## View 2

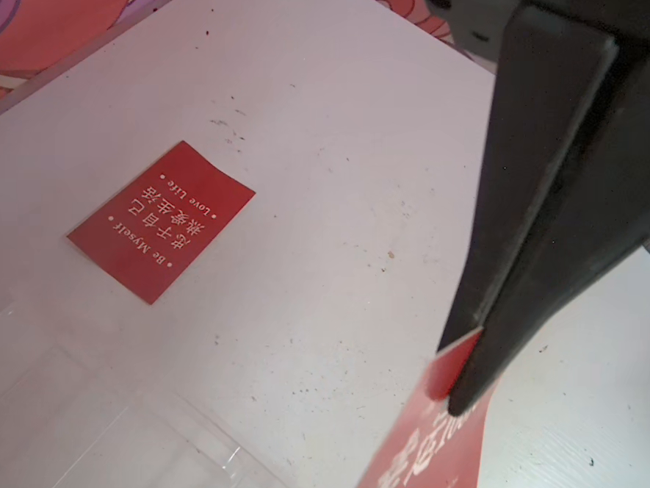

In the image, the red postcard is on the left.
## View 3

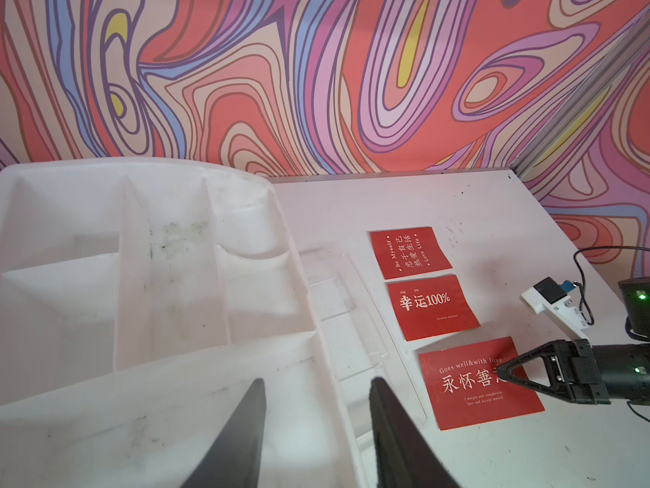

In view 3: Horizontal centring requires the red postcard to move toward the left.
